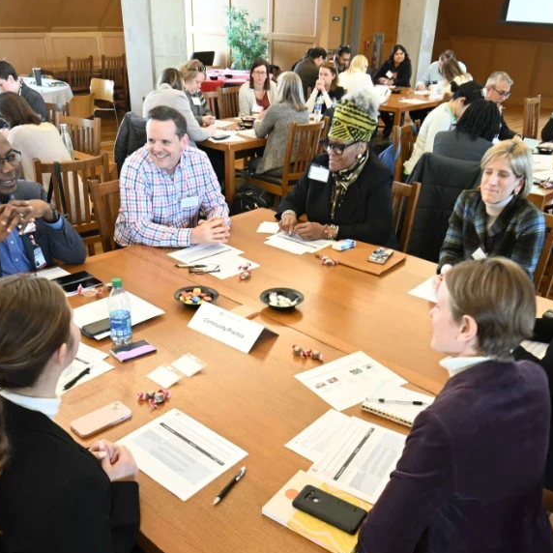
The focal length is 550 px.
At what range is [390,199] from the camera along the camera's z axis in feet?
9.24

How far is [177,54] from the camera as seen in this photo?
548 centimetres

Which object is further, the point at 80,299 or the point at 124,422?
the point at 80,299

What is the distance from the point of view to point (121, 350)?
5.67ft

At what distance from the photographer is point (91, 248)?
385 centimetres

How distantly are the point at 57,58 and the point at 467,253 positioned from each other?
9170 mm

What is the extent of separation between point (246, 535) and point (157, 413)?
470 millimetres

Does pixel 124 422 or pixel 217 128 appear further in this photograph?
pixel 217 128

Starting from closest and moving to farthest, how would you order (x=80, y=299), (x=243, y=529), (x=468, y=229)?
(x=243, y=529) < (x=80, y=299) < (x=468, y=229)

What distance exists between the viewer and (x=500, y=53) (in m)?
11.9

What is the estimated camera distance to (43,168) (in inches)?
129

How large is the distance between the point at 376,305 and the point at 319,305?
215mm

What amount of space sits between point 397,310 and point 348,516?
1016mm

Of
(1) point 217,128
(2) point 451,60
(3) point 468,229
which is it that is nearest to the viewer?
(3) point 468,229

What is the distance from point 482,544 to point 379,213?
6.34ft

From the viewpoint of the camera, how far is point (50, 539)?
917 millimetres

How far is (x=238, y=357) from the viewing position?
174 centimetres

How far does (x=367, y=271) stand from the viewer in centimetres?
235

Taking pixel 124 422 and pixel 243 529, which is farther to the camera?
pixel 124 422

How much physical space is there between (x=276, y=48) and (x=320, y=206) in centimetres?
825

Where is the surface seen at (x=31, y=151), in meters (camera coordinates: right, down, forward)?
(-1.55, -0.79, 3.53)

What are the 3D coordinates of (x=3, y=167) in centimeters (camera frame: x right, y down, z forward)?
(-106, -42, 216)

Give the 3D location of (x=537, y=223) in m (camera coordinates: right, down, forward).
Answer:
(1.09, -0.22, 2.37)
